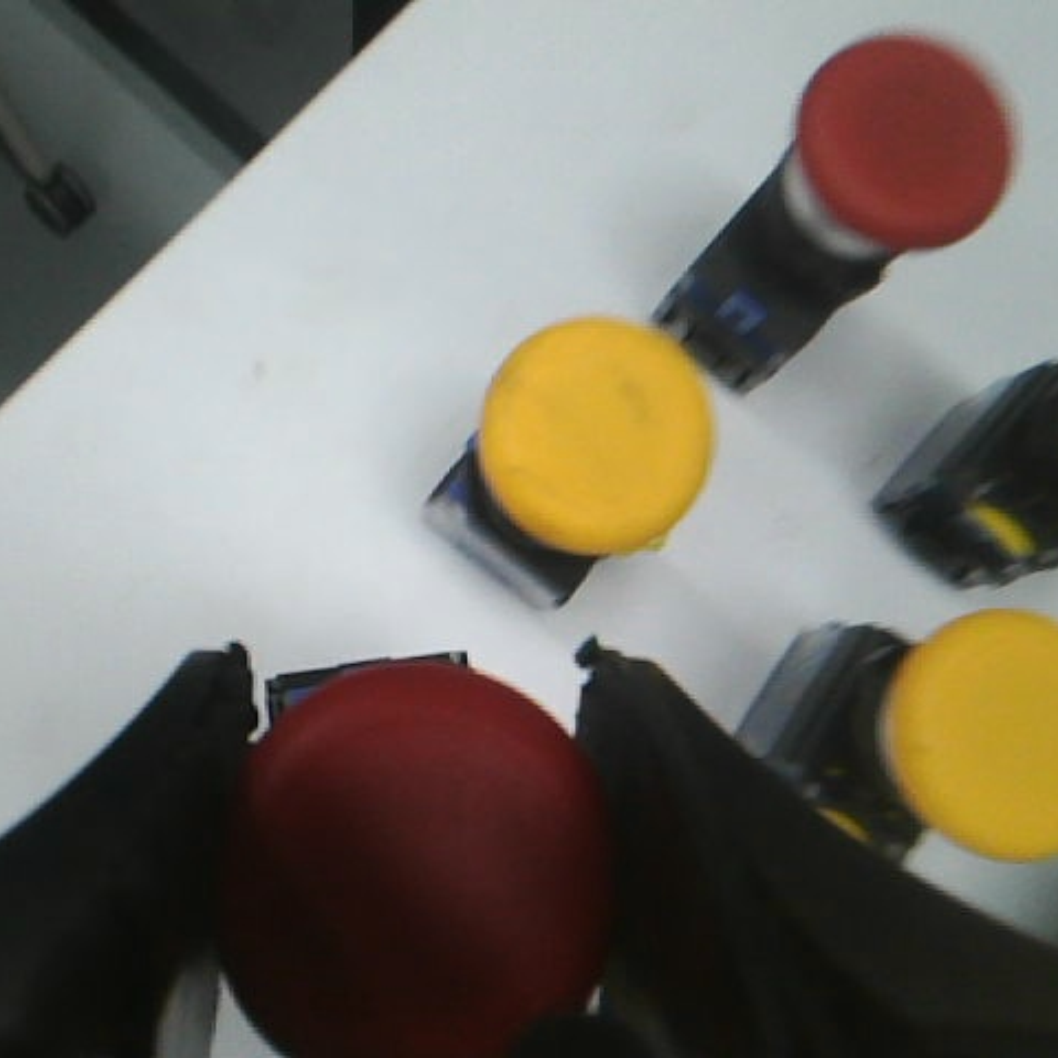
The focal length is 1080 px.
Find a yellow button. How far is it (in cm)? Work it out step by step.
Pixel: (598, 419)
Edges: (595, 318), (595, 554)
Size in pixels = 554 - 318 = 236 px
Actual size ≈ 3.8 cm
Distance from the camera = focal length × actual size / size in pixels = 1080 × 3.8 / 236 = 17.4 cm
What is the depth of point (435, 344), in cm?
25.1
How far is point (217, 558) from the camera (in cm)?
23.7
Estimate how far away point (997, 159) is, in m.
0.186
